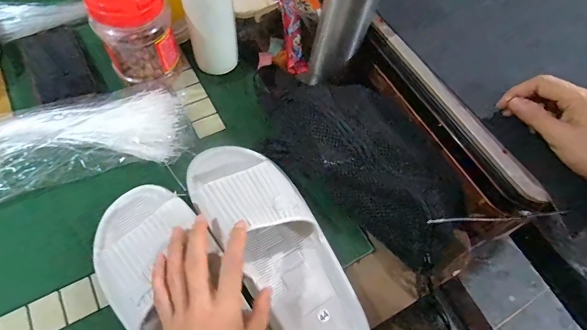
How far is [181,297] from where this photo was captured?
0.318 metres

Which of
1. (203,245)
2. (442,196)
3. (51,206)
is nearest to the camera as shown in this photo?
(203,245)

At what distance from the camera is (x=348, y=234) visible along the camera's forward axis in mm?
443

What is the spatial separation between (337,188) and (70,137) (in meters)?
0.343

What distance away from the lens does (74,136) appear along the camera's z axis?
46.2 cm

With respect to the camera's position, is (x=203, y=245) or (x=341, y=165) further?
(x=341, y=165)

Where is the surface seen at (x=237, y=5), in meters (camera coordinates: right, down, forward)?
(-0.084, -0.240, 0.546)

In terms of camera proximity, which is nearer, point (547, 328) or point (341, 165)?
point (341, 165)

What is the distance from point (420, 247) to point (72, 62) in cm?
54.6

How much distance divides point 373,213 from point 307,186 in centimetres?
8.9

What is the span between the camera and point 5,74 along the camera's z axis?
0.516 metres

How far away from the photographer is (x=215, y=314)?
311 mm

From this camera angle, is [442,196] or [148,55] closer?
[442,196]

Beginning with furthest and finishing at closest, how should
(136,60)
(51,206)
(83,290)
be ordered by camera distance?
(51,206) > (136,60) > (83,290)

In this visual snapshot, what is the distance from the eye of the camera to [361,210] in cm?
45.0

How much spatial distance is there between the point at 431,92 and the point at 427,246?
0.600 ft

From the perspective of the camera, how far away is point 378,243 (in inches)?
17.28

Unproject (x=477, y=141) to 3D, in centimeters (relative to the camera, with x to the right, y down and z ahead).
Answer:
(20.2, -2.5, 40.0)

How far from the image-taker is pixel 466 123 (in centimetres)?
40.4

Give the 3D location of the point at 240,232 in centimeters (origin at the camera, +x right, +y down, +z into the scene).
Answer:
(-5.1, 6.5, 35.0)

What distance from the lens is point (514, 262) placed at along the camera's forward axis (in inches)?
43.27

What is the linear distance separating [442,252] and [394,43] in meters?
0.264

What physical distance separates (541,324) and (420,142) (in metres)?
0.849
